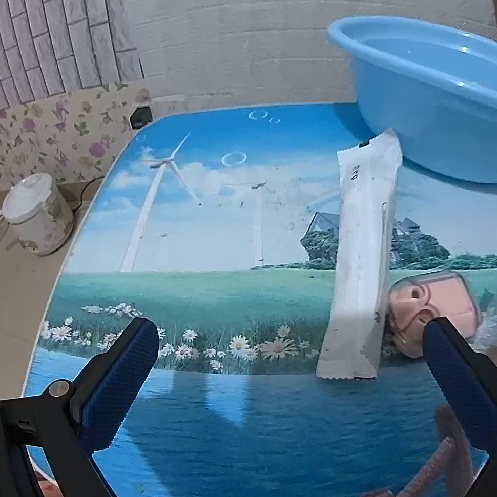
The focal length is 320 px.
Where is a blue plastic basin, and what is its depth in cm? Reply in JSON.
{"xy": [471, 108], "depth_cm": 16.5}
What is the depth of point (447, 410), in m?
0.121
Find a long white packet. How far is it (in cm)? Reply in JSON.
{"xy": [352, 345], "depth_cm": 13.6}
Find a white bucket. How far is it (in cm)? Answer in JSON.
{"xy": [36, 210], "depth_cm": 75.7}
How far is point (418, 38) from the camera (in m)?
0.309
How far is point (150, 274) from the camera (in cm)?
18.3
